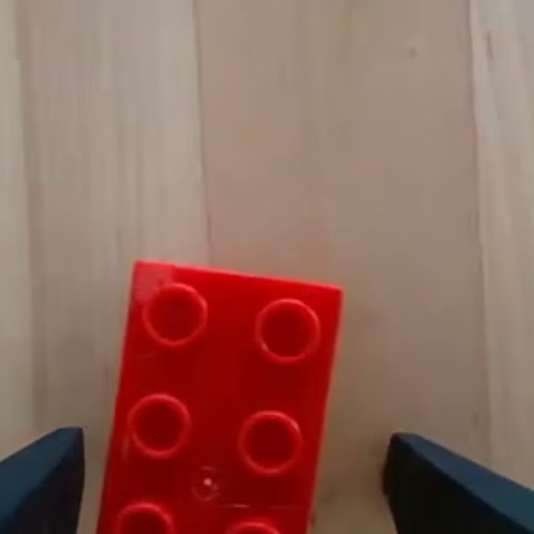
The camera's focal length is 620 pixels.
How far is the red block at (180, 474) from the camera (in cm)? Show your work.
True span ≈ 3.1 cm
Edge pixels: (107, 464), (314, 493)
Span in the image = sqrt((314 - 107)^2 + (493 - 464)^2) = 209 px
Depth = focal length * true span / span in the image = 620 * 3.1 / 209 = 9.2 cm
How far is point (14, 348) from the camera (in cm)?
11.4
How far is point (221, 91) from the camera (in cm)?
11.0
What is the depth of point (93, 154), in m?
0.112
